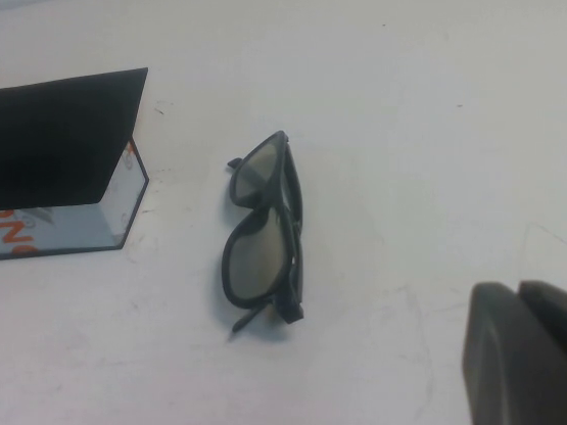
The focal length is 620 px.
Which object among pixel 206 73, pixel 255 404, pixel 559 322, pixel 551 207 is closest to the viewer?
pixel 559 322

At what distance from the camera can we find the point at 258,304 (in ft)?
0.995

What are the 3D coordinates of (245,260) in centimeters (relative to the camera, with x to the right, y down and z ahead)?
(-2.0, 2.5, 32.5)

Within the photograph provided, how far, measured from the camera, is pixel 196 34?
23.48 inches

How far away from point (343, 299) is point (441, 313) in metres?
0.047

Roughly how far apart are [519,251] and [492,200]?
41 mm

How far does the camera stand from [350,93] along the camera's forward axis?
1.490 ft

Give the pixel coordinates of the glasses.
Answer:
[264,229]

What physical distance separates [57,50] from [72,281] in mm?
358

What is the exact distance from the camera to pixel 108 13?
68.9 cm

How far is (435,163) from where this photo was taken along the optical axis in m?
0.372

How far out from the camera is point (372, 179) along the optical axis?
373mm

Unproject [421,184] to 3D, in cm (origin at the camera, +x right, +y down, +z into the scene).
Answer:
(8.0, -1.6, 35.9)

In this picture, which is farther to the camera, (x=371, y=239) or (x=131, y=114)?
(x=131, y=114)

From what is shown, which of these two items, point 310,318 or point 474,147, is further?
point 474,147

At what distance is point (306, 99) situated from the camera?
0.460 metres

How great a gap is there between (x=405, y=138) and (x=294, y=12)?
246 millimetres

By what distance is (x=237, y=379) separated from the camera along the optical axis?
0.281 m
